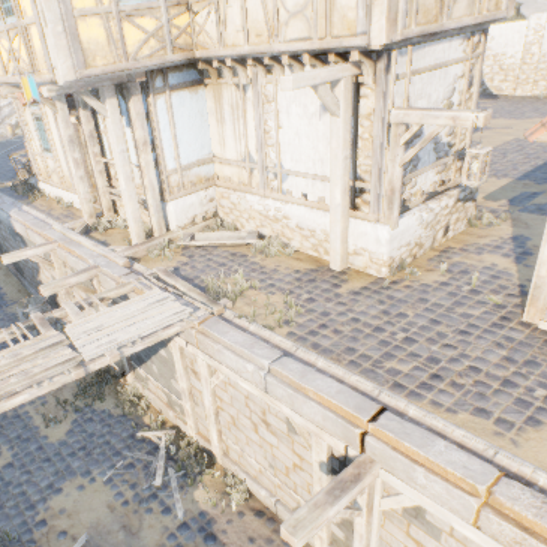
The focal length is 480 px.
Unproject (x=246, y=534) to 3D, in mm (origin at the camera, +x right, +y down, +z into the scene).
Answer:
(-505, 4700, 8231)

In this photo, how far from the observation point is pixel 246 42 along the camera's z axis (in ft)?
30.9

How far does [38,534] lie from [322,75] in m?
9.57

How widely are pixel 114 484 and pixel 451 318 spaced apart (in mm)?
7175

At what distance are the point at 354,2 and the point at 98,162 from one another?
7.99 metres

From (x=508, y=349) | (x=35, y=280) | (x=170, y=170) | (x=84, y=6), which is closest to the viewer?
(x=508, y=349)

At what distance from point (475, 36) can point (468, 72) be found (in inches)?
23.7

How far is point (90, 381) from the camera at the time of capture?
11.9 meters

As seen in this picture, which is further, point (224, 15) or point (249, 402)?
point (224, 15)

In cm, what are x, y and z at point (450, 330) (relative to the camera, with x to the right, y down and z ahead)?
(272, 95, 797)

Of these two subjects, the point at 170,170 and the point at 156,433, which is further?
the point at 170,170

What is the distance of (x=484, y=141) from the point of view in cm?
1816

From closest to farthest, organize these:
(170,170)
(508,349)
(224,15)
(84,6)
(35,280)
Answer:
(508,349)
(84,6)
(224,15)
(170,170)
(35,280)

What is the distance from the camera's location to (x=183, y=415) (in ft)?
34.2

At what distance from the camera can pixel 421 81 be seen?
9083 millimetres

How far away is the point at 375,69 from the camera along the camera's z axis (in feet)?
28.0

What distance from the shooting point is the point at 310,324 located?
27.3ft

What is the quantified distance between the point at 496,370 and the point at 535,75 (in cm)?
2191

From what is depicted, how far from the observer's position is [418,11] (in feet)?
26.6

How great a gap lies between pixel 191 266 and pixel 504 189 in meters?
8.52

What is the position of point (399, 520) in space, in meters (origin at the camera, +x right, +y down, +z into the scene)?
(1.61, 3.26, 6.28)

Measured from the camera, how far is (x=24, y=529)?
828 centimetres

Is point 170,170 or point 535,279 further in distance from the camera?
point 170,170
